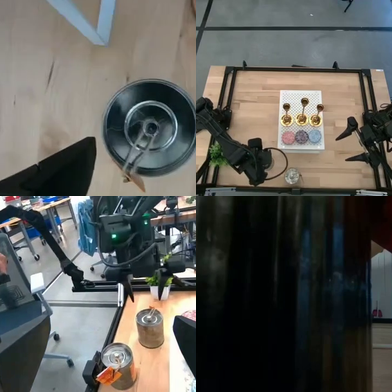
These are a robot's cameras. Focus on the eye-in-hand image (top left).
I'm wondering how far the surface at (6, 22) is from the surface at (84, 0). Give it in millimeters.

91 mm.

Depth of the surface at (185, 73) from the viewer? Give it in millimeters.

243 mm.

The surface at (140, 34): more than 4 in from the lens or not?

Yes.

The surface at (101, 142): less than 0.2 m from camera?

No.

